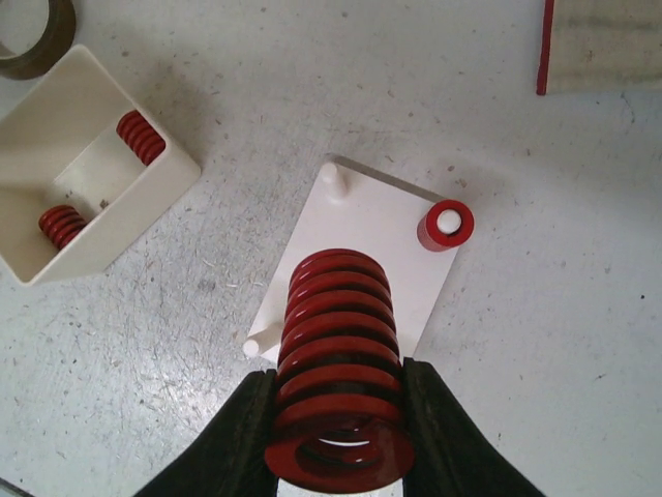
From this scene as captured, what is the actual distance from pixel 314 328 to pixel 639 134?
33.6 cm

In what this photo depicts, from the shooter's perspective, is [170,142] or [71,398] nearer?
[170,142]

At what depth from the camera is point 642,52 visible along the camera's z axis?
0.295m

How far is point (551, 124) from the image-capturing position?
31.0cm

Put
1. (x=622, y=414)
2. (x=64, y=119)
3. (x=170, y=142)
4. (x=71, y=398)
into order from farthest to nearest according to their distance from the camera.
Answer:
1. (x=71, y=398)
2. (x=64, y=119)
3. (x=622, y=414)
4. (x=170, y=142)

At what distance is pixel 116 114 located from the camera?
0.348 m

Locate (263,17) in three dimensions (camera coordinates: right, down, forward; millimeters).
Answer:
(-56, -198, 344)

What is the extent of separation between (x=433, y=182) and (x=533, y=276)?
0.341ft

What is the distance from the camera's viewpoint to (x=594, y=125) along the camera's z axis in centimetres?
30.7

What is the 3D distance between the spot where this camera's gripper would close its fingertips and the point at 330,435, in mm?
15

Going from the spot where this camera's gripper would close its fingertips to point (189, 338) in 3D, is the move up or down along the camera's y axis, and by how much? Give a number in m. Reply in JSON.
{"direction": "down", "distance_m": 0.042}

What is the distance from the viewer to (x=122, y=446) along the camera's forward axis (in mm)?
330

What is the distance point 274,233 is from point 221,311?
77 mm

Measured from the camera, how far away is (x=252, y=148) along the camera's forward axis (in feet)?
1.104

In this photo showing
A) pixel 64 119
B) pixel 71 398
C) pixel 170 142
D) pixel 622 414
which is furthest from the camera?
pixel 71 398

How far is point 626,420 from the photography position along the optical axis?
28.9 cm

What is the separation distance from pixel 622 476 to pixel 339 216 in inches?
10.97

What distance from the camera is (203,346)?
0.329 meters

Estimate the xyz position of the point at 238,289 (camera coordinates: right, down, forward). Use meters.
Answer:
(-0.073, 0.035, 0.329)

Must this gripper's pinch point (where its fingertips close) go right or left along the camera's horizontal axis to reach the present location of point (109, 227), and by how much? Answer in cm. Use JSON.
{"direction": "left", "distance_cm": 15.9}

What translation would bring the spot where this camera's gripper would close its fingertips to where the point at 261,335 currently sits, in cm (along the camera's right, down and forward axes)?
(-4.5, 2.5, 16.7)

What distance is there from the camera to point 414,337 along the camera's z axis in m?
0.296

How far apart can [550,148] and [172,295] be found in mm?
327

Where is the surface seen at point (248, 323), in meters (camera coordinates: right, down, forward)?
(-0.064, 0.062, 0.326)

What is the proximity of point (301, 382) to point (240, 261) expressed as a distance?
260 millimetres

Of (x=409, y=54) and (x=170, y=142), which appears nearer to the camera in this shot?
(x=170, y=142)

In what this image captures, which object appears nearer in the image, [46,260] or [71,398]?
[46,260]
